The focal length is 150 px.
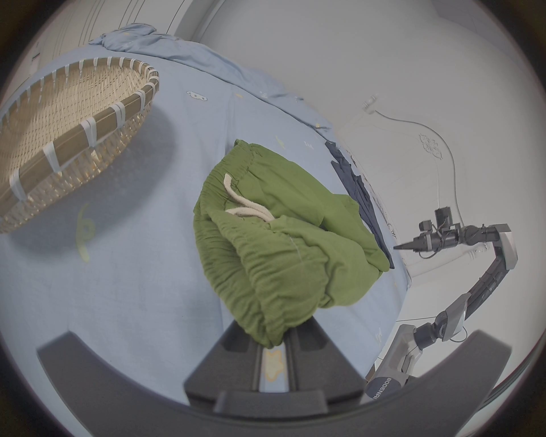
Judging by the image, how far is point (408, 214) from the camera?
2.363ft

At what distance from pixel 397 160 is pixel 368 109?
58.3 cm

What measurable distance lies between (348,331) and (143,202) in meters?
0.34

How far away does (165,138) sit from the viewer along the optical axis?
160 mm

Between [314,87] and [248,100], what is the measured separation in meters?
1.41

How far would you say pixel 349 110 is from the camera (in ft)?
3.76

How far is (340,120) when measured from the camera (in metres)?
1.20

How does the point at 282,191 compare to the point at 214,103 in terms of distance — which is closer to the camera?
the point at 282,191

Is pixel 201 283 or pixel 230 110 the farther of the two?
pixel 230 110

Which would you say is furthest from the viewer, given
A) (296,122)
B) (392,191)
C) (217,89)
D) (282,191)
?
(392,191)

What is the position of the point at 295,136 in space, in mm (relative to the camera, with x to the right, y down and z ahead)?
(80, -289, 481)

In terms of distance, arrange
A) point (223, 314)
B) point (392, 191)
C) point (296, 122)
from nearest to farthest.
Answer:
point (223, 314)
point (296, 122)
point (392, 191)

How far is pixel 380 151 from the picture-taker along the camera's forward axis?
35.05 inches

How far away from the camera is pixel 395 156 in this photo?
0.80 metres

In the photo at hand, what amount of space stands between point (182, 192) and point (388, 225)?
106.5 cm

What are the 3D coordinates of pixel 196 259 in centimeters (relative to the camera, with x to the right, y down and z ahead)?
(-7.3, 3.9, 12.7)

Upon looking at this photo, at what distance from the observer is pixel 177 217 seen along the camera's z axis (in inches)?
5.20

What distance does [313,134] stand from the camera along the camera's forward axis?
0.67m

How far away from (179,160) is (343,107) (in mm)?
1703

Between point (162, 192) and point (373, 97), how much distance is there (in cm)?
165.6

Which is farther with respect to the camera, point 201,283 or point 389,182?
point 389,182

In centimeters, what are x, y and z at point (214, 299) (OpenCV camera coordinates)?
(-5.4, 7.4, 11.9)

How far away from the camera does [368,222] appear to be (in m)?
0.51
